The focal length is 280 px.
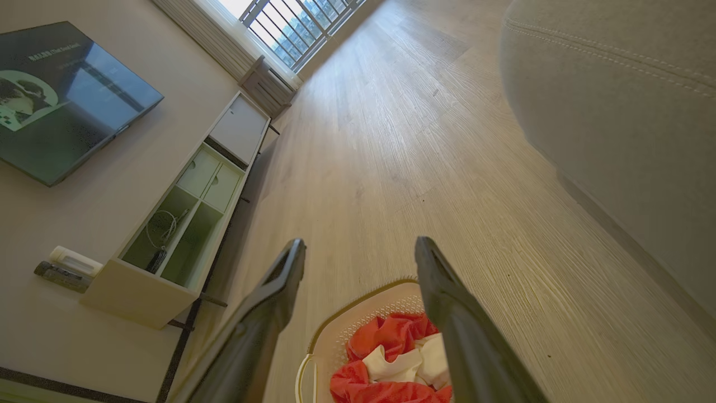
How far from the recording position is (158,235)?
57.03 inches

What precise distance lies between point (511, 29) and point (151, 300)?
1542mm

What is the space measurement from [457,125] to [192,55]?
11.040 ft

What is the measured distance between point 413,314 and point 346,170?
0.840m

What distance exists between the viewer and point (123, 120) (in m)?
1.763

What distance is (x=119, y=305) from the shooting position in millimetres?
1237

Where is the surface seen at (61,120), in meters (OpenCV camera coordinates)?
(-1.601, -0.441, 1.427)

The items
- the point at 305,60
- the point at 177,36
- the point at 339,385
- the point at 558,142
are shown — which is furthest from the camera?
the point at 305,60

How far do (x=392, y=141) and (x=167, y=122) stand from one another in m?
2.015

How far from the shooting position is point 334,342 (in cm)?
54.5

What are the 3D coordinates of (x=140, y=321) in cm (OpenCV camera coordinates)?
(-104.6, 58.2, 130.9)

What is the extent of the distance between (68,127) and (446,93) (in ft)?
6.399

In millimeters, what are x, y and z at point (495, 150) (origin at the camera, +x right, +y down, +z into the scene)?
(358, -132, 713)

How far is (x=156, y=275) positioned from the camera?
113.0 cm

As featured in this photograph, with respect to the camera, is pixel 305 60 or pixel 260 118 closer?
pixel 260 118

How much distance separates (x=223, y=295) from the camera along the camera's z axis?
142.6 cm

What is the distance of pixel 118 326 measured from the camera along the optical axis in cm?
127.7

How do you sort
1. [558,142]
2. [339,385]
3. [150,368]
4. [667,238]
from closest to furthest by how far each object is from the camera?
[667,238] → [558,142] → [339,385] → [150,368]

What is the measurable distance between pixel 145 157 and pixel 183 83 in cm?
117.7

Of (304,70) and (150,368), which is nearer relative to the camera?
(150,368)

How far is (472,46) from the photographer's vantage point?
1103mm

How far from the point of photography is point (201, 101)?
8.765 feet

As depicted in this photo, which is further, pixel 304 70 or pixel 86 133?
pixel 304 70
